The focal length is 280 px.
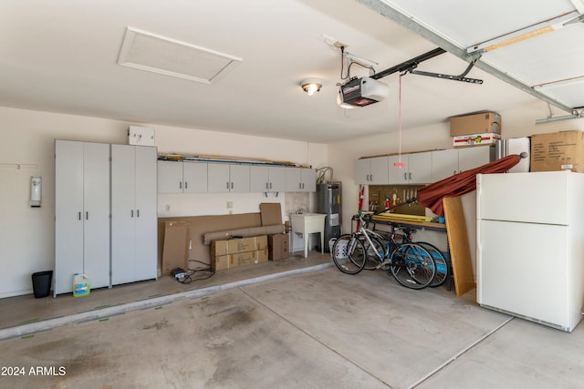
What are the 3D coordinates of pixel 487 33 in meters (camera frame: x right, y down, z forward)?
(1.23, -1.01, 1.78)

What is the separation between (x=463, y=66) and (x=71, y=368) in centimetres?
430

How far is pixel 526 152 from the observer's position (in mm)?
3609

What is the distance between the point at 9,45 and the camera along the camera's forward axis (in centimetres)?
218

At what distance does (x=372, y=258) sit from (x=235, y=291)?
2.64 meters

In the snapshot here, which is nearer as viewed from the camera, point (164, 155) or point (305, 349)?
point (305, 349)

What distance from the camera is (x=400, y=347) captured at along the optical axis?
2.74m

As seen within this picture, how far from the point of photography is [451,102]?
3654 mm

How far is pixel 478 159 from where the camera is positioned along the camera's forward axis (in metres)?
4.14

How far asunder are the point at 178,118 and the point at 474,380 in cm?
478

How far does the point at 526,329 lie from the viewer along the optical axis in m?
3.05

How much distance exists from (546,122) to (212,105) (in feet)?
14.5

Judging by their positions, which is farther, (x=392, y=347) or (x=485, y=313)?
(x=485, y=313)

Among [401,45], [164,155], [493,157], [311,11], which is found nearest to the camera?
[311,11]

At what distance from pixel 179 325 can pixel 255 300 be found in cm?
104

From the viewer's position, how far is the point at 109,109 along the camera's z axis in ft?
13.0

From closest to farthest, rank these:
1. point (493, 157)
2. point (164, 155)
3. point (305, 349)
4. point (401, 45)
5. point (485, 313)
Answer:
point (401, 45) < point (305, 349) < point (485, 313) < point (493, 157) < point (164, 155)

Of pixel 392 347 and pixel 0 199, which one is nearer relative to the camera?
pixel 392 347

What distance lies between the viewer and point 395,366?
245 cm

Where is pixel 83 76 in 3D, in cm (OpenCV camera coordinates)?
(-206, -116, 281)

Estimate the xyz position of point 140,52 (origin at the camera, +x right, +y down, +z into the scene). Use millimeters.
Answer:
(-1222, -1152, 2303)

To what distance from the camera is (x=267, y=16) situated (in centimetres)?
183

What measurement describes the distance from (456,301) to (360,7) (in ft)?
12.3
